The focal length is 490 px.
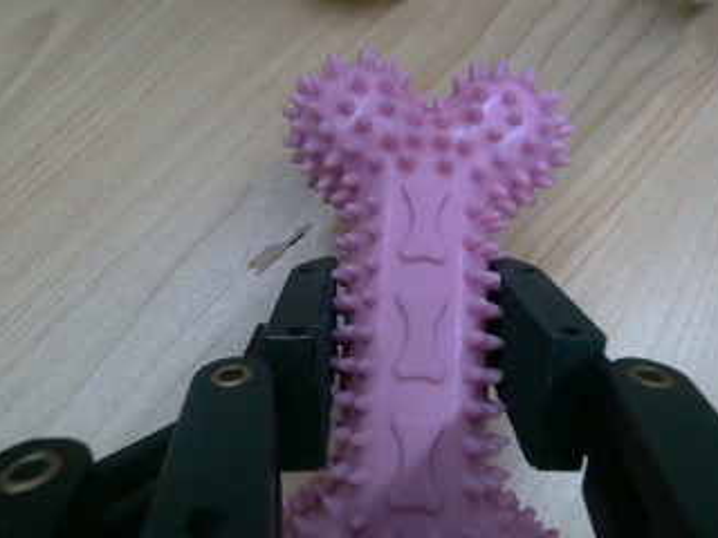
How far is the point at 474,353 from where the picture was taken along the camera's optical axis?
3.34 inches

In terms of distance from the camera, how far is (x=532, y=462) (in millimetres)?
80

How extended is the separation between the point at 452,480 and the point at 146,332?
0.089 metres

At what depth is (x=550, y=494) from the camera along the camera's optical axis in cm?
11.5

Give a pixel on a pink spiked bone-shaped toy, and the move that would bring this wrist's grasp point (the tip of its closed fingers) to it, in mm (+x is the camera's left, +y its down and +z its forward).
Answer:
(427,279), offset (-1, -6, -27)

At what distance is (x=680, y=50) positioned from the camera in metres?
0.151

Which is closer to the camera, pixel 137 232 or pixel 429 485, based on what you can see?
pixel 429 485

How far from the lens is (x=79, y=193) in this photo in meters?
0.140

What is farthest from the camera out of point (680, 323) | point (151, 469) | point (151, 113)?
point (151, 113)

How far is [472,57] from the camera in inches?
5.98

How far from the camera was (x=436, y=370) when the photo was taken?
82mm

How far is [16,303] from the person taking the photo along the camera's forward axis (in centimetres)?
13.1

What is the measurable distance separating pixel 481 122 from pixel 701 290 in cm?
8.4

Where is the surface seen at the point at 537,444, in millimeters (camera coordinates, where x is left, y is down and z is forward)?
(-29, 28, 78)

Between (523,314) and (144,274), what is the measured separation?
3.96 inches

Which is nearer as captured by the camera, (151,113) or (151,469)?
(151,469)

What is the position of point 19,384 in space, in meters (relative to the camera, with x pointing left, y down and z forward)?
(0.087, 0.030, 0.125)

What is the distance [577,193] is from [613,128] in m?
0.025
